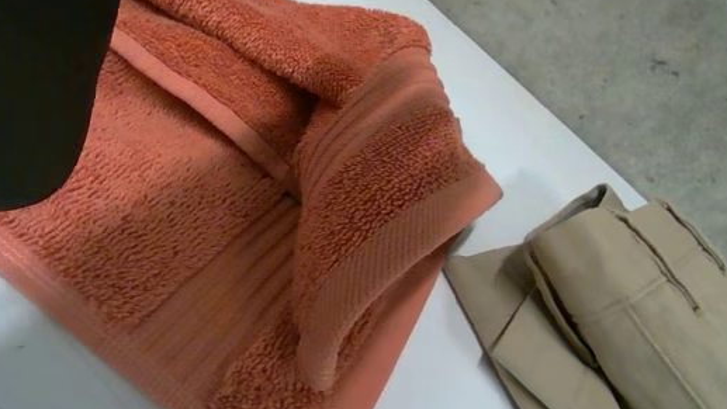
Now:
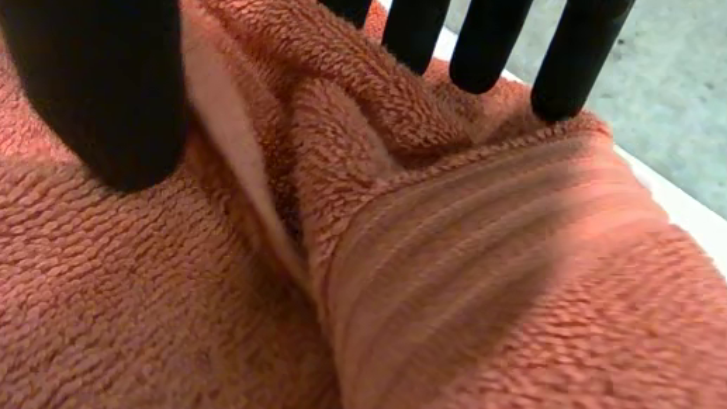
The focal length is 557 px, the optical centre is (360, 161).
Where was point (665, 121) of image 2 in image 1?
[518, 29]
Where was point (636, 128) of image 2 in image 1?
[495, 34]
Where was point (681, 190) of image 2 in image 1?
[523, 87]
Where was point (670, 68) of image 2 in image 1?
out of view
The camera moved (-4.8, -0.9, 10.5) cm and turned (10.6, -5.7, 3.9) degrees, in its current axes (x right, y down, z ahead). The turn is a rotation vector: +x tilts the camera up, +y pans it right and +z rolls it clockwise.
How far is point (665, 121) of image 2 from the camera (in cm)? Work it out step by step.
Same point in image 1: (518, 29)
Lens distortion: small
Corrected for the turn = (518, 29) rotated by (-10.6, 5.7, -3.9) degrees = (568, 120)
Shift in x = 568 - 665 = -97 px
Pixels from centre = 568 - 360 = 208 px
Depth = (focal length * move right - pixels from centre * move ahead) / shift = (557 * (-4.8) - 208 * 10.5) / (-97) = (-2673.6 - 2184) / (-97) = -4857.6 / (-97) = 50.1 cm
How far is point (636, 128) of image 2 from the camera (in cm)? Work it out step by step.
Same point in image 1: (495, 34)
Lens distortion: small
Corrected for the turn = (495, 34) rotated by (-10.6, 5.7, -3.9) degrees = (545, 126)
Shift in x = 545 - 636 = -91 px
Pixels from centre = 545 - 360 = 185 px
Depth = (focal length * move right - pixels from centre * move ahead) / shift = (557 * (-4.8) - 185 * 10.5) / (-91) = (-2673.6 - 1942.5) / (-91) = -4616.1 / (-91) = 50.7 cm
